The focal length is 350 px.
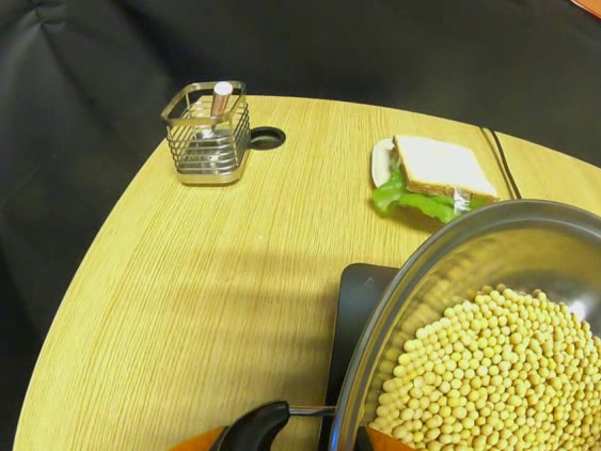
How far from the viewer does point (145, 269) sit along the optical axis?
307mm

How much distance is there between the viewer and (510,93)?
433 millimetres

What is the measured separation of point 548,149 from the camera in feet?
1.684

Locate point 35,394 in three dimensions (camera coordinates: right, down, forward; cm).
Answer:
(-25.0, 16.5, 20.8)

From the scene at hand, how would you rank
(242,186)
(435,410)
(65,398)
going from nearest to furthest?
(435,410) < (65,398) < (242,186)

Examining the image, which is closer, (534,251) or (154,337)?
(534,251)

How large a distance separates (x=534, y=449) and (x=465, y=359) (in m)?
0.077

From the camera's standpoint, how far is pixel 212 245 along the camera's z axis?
1.087ft

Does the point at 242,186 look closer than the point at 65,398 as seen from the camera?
No

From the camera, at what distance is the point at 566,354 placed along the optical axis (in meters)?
0.157

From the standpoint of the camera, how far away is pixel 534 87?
0.406m

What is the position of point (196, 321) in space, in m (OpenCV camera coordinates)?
(-0.089, 0.091, 0.272)

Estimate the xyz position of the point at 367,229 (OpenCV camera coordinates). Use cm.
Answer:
(7.0, 0.3, 35.0)

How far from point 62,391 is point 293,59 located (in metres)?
0.545

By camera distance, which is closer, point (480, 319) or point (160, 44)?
point (480, 319)

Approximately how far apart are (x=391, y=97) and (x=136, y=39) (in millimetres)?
414

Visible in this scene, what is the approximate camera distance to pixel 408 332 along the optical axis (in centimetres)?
16.4

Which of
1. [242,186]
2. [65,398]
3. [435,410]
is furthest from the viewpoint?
[242,186]

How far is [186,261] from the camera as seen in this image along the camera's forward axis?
316 mm

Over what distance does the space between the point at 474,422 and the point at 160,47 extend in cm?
61.4

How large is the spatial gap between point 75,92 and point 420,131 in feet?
2.009

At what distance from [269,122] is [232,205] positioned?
0.185m

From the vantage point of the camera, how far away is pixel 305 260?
31.9cm
